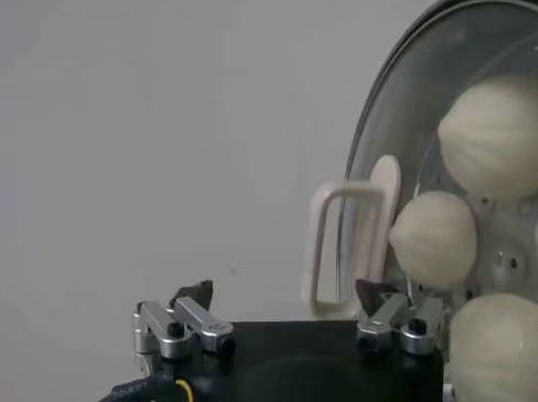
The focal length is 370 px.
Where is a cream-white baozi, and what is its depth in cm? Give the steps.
Pixel: (503, 127)
Endpoints: (503, 75), (503, 199)
Span in pixels = 199 - 75 = 124 px
Physical span: about 7.4 cm
Distance = focal length * physical span / span in pixels = 370 * 7.4 / 124 = 22.1 cm
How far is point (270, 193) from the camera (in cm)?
51.6
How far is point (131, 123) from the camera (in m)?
0.50
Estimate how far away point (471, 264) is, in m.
0.26
